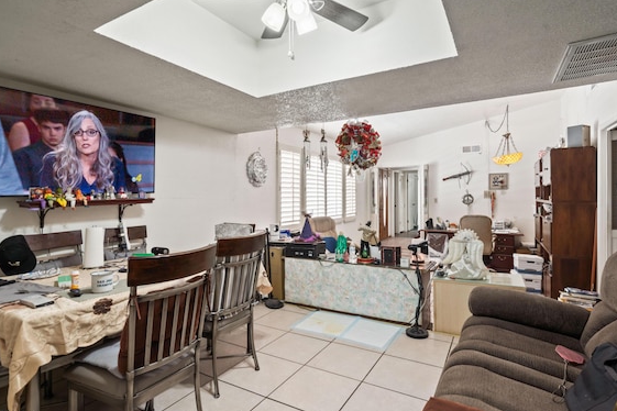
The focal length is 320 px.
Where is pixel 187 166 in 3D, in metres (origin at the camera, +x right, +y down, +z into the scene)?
(-1.45, -0.47, 3.82)

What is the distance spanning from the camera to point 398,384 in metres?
2.28

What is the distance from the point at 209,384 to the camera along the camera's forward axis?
7.71ft

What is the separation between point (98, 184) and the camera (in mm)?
2875

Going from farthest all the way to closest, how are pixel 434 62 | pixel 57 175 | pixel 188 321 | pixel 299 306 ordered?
pixel 299 306, pixel 57 175, pixel 434 62, pixel 188 321

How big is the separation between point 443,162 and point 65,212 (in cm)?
699

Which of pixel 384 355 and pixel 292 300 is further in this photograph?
pixel 292 300

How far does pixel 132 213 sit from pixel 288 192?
2.62 meters

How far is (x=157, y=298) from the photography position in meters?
1.53

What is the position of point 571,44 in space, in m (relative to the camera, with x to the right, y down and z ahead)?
(1.59, -0.97, 1.89)

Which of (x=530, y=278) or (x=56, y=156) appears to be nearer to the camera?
(x=56, y=156)

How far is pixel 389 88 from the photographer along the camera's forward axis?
9.02ft

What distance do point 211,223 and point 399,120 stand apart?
12.9 ft

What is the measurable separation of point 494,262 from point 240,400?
5181 mm

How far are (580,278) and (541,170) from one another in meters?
1.78

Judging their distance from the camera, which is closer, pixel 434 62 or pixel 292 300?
pixel 434 62

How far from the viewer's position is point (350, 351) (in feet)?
9.10

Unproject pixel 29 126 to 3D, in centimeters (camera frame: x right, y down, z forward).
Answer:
(-209, -59, 241)

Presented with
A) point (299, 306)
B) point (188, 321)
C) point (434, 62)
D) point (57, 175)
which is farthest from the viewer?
point (299, 306)

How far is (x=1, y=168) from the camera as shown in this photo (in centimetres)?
229

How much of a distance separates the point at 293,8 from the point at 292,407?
2.36m

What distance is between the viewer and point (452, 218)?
7166 millimetres

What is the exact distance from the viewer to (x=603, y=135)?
325 cm
